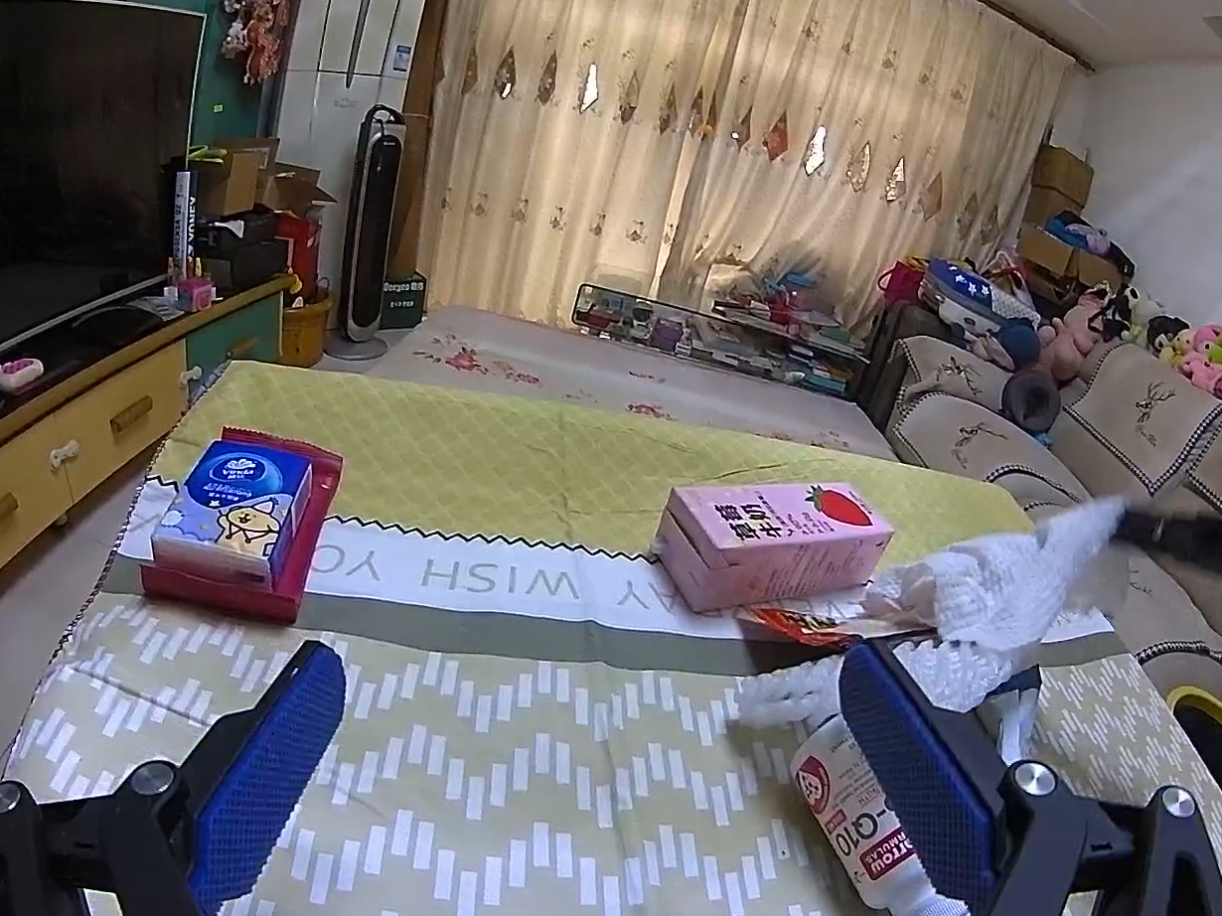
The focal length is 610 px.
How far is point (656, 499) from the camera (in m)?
0.337
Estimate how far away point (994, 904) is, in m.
0.042
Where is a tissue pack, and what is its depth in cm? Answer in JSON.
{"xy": [233, 515], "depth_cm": 21.2}
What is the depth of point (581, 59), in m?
2.191
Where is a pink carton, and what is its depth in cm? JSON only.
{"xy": [730, 546], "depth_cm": 25.9}
